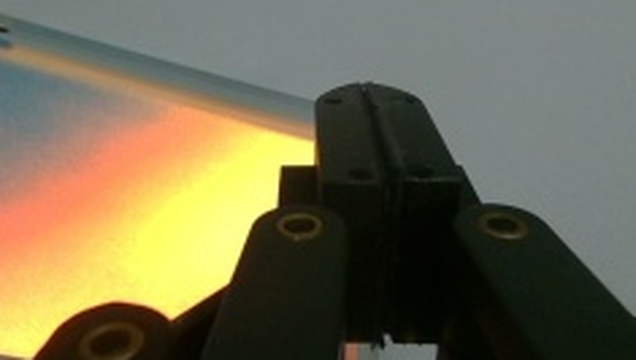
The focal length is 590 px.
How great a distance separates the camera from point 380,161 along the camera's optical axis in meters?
0.09

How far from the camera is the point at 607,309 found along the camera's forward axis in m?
0.06

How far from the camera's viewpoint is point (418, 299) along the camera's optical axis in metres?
0.08

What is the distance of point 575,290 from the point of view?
6.4 cm

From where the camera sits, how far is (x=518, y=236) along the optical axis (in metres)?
0.07

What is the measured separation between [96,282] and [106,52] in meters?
0.06

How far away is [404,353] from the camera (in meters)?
0.14

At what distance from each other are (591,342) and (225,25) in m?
0.13

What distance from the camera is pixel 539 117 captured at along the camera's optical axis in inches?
7.27

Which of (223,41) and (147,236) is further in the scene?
(223,41)

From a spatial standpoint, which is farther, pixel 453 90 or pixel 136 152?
pixel 453 90

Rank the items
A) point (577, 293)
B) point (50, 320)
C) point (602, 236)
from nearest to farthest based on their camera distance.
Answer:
1. point (577, 293)
2. point (50, 320)
3. point (602, 236)

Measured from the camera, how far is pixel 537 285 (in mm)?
65

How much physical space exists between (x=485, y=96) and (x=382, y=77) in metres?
0.03

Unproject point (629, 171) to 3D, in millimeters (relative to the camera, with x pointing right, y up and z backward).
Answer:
(98, 3, -187)

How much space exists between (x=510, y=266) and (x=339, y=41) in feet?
0.39

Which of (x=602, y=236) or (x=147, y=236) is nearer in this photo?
(x=147, y=236)

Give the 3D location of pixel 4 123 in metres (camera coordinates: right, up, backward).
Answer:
(-0.073, 0.013, -0.133)

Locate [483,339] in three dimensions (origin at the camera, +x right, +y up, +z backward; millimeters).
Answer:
(19, -19, -72)

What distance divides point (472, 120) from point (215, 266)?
0.291 ft

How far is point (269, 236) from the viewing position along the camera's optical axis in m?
0.07

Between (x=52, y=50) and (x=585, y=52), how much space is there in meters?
0.17

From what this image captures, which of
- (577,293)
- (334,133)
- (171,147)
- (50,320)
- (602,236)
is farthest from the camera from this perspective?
(602,236)
